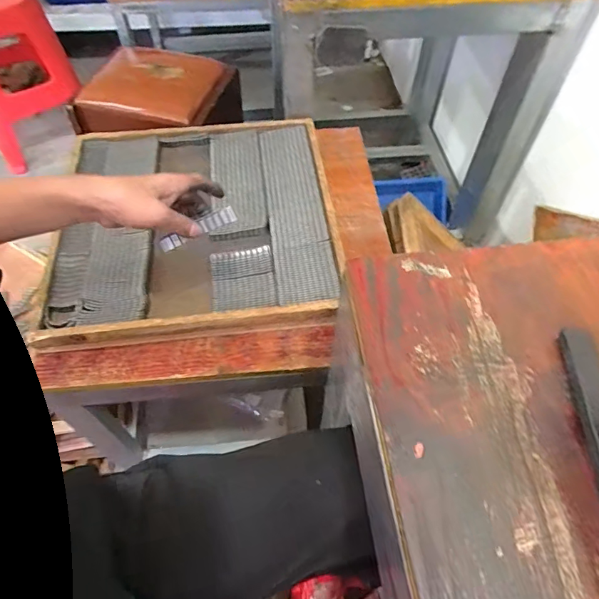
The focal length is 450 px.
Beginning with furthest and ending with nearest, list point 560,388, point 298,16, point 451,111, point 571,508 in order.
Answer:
point 451,111, point 298,16, point 560,388, point 571,508

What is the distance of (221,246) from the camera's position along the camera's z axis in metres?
0.670

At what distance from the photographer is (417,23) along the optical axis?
0.727m

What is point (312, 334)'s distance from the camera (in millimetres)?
609

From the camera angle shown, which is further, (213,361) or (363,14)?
(363,14)

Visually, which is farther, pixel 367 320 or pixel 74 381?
pixel 74 381

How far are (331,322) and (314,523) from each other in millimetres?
266

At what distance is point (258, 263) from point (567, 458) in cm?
43.9

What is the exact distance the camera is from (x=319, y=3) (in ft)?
2.287

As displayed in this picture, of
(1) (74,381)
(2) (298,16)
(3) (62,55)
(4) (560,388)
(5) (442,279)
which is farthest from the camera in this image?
(3) (62,55)

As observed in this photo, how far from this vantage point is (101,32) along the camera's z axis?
75.34 inches

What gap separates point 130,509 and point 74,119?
110.7 cm

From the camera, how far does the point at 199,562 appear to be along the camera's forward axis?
1.301 feet

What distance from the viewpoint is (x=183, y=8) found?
1.627 metres

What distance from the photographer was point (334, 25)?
703 millimetres

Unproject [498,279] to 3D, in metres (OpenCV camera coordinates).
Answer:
(0.168, -0.016, 0.382)

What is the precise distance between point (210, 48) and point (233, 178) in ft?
4.959

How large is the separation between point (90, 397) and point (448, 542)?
48.7 centimetres

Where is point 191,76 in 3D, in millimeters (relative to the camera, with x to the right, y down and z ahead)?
(-280, -577, 1176)

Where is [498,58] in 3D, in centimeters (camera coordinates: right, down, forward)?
(52.5, -63.6, 119.6)

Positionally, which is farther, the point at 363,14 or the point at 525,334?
the point at 363,14

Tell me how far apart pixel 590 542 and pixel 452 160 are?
1333 millimetres

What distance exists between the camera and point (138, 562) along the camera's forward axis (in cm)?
38.8
